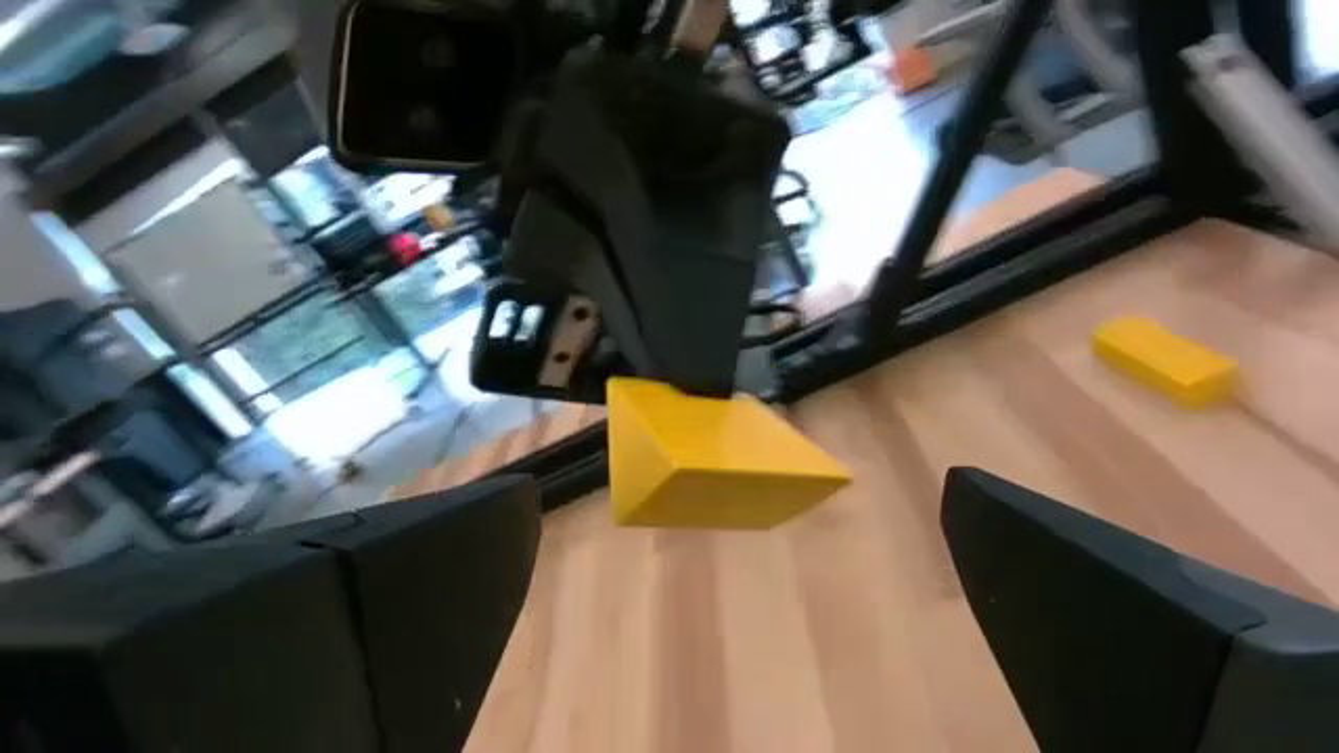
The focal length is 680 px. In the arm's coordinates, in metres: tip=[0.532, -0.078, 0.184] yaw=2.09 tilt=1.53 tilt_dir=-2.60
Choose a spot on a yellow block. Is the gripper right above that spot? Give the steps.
Yellow block: at (712, 461)
Spot straight below the gripper: (739, 501)
Error right in the picture ≈ 0.000 m
Error up in the picture ≈ -0.002 m
Picture right, in the arm's axes = (cos(yaw), sin(yaw)) = (cos(2.09), sin(2.09)) = (-0.496, 0.868)
Picture up, in the arm's axes = (-sin(yaw), cos(yaw)) = (-0.868, -0.496)
Move = error right · picture right + error up · picture up = 0.000 · (-0.496, 0.868) + (-0.002) · (-0.868, -0.496) = (0.002, 0.001) m
New position = tip + move = (0.532, -0.078) + (0.002, 0.001) = (0.534, -0.077) m
Distance to move = √(0.002² + 0.001²) = 0.002 m
Lined up (within 0.02 m)? 0.002 < 0.02, so yes
